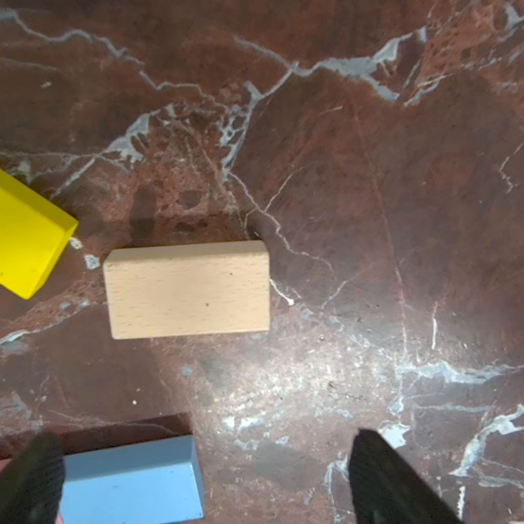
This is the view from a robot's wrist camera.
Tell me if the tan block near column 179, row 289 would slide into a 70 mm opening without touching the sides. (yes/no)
yes
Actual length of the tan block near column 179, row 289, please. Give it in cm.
5.9 cm
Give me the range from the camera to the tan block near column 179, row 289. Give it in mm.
140 mm
